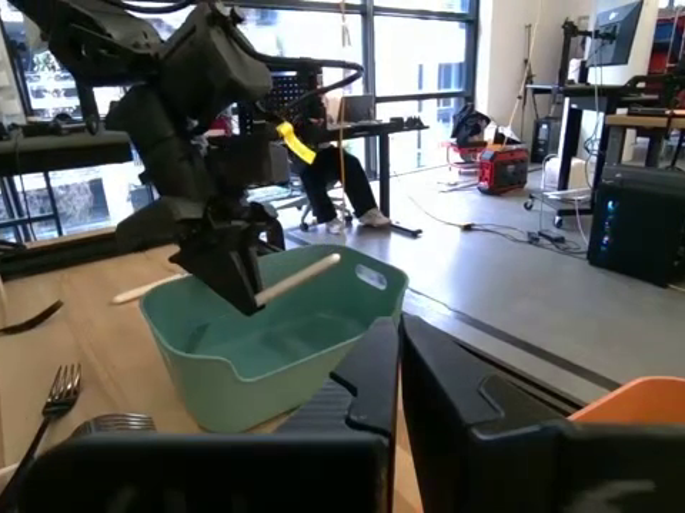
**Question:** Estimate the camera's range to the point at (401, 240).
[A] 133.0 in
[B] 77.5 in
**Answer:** A

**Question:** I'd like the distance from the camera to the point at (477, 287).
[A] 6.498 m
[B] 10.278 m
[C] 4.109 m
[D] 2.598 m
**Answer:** D

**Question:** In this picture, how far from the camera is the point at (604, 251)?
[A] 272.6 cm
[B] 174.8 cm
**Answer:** A

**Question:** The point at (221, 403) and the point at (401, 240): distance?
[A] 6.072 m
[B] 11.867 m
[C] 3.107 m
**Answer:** C

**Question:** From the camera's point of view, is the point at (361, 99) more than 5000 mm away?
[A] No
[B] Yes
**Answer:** A

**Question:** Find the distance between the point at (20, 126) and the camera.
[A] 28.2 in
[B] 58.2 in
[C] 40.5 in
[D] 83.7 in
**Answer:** C

